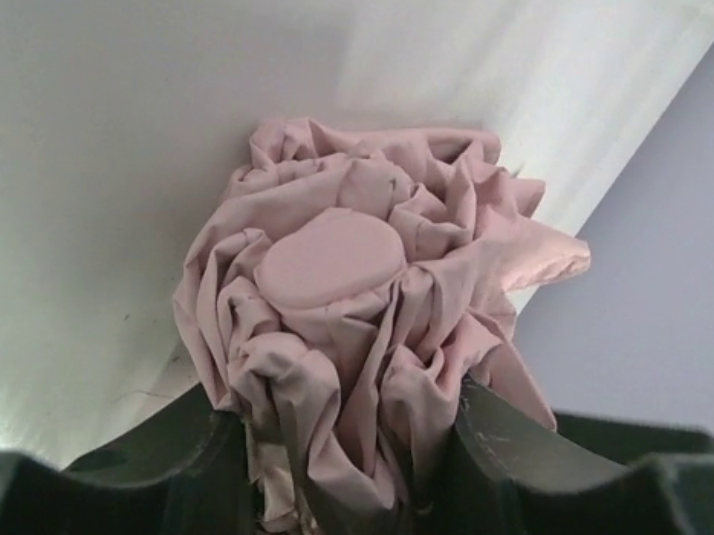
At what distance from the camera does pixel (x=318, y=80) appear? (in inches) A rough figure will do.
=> 5
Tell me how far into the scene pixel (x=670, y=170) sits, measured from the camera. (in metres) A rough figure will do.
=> 0.77
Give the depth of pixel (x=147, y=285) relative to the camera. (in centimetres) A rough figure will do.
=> 13
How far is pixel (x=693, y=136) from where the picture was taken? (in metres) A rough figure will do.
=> 0.76
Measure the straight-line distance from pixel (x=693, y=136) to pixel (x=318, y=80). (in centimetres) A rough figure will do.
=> 78
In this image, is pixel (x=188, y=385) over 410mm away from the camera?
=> No
